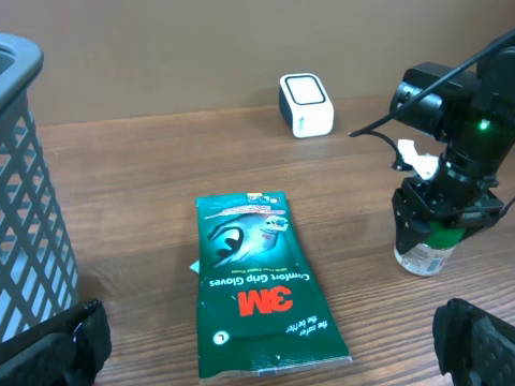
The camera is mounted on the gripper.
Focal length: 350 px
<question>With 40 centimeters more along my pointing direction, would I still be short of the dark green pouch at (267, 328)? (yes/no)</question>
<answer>no</answer>
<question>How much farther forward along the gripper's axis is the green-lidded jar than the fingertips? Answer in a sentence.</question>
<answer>The approach depth from the fingertips to the green-lidded jar is about 28.7 centimeters.</answer>
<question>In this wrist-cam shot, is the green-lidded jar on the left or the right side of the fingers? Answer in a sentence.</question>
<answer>Compared with the jaws, the green-lidded jar is off to the right.</answer>
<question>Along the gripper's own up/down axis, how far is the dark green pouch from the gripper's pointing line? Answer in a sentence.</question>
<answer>According to the wrist camera, the dark green pouch sits relative to the claw's center line at 19.4 centimeters down.</answer>
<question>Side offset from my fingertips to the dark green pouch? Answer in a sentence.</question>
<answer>Measured sideways from the fingers, the position of the dark green pouch is 1.0 centimeters to the left.</answer>
